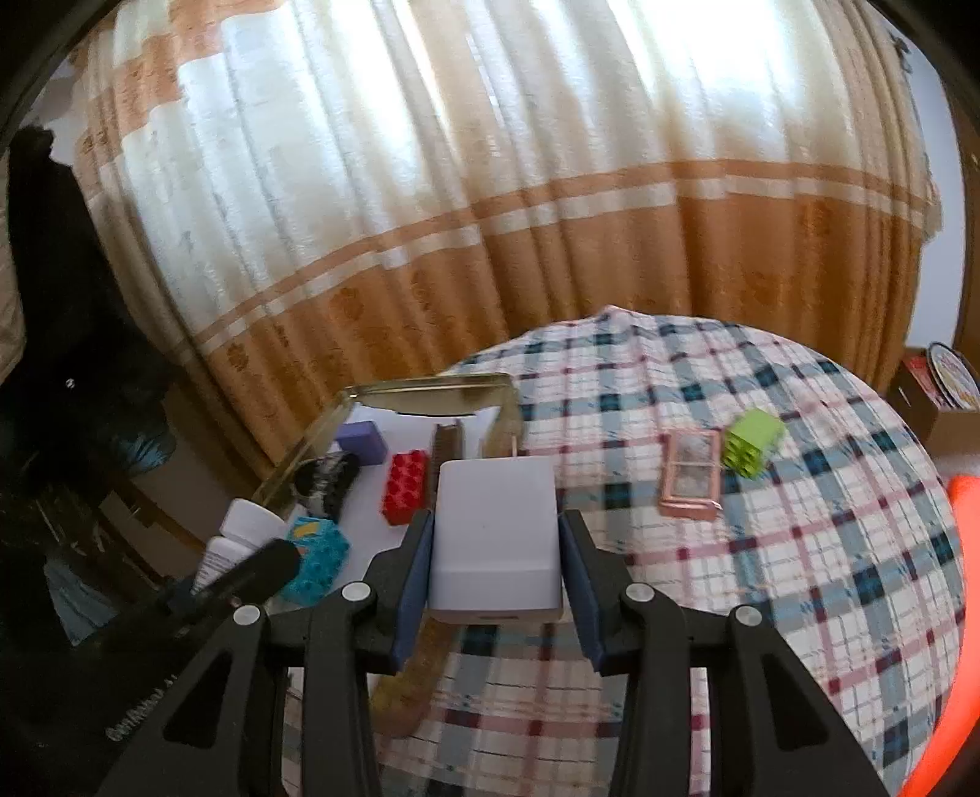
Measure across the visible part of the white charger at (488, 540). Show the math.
True span ≈ 3.6 cm
Edge pixels: (433, 543), (558, 538)
Span in the image = √((558 − 433)² + (543 − 538)²) = 125 px
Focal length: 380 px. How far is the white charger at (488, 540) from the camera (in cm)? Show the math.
Depth = focal length × true span / span in the image = 380 × 3.6 / 125 = 10.9 cm
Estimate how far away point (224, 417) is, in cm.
94.4
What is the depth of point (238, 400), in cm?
88.6
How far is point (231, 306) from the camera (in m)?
0.749
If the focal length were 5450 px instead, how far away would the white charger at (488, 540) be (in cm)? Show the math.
Depth = focal length × true span / span in the image = 5450 × 3.6 / 125 = 157.0 cm
